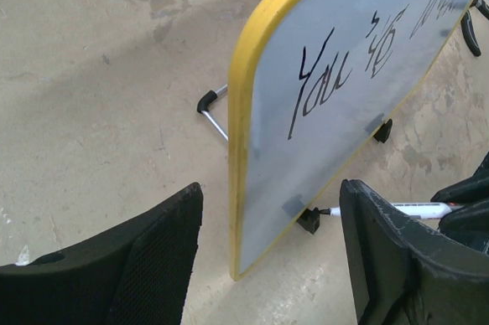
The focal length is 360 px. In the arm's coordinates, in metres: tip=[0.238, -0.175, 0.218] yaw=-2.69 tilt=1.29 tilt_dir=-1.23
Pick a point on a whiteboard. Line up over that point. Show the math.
Whiteboard: pixel (349, 28)
Spot straight below the gripper: (254, 203)
Offset right in the picture ≈ 0.014 m
Offset up in the picture ≈ 0.053 m
Picture right, in the arm's axes = (cos(yaw), sin(yaw)) = (cos(-2.69), sin(-2.69)) = (-0.900, -0.436)
Picture up, in the arm's axes = (-sin(yaw), cos(yaw)) = (0.436, -0.900)
Move = offset right * picture right + offset up * picture up = 0.014 * (-0.900, -0.436) + 0.053 * (0.436, -0.900) = (0.011, -0.054) m
Goal = tip + move = (0.238, -0.175) + (0.011, -0.054) = (0.249, -0.229) m
Distance to move = sqrt(0.011^2 + (-0.054)^2) = 0.055 m
Lined up already (within 0.02 m)? 0.055 >= 0.02, so no
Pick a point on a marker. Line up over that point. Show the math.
Marker: pixel (420, 209)
Spot straight below the gripper: (254, 203)
Offset right in the picture ≈ 0.107 m
Offset up in the picture ≈ 0.006 m
Picture right, in the arm's axes = (cos(yaw), sin(yaw)) = (cos(-2.69), sin(-2.69)) = (-0.900, -0.436)
Picture up, in the arm's axes = (-sin(yaw), cos(yaw)) = (0.436, -0.900)
Move = offset right * picture right + offset up * picture up = 0.107 * (-0.900, -0.436) + 0.006 * (0.436, -0.900) = (-0.094, -0.052) m
Goal = tip + move = (0.238, -0.175) + (-0.094, -0.052) = (0.144, -0.227) m
Distance to move = sqrt((-0.094)^2 + (-0.052)^2) = 0.107 m
Lined up already (within 0.02 m)? 0.107 >= 0.02, so no
